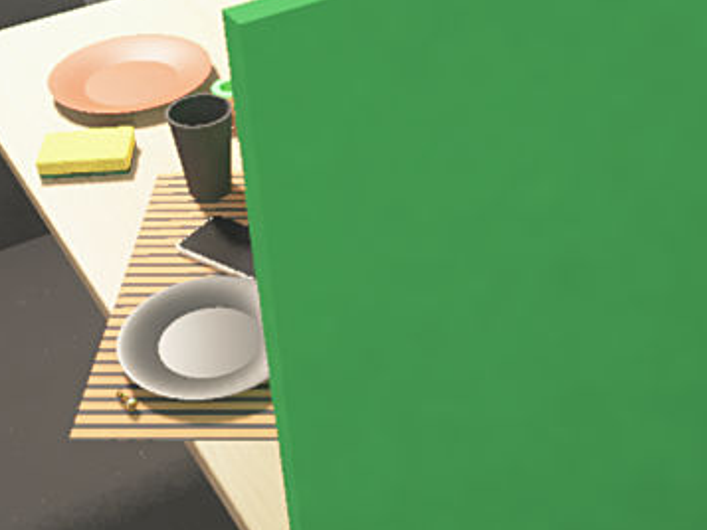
lens-to-plate at [197, 339] distance: 3.5 feet
straight-line distance the cup at [204, 143] to the sponge at [86, 153]: 0.6 feet
the sponge at [86, 153] depth: 4.3 feet
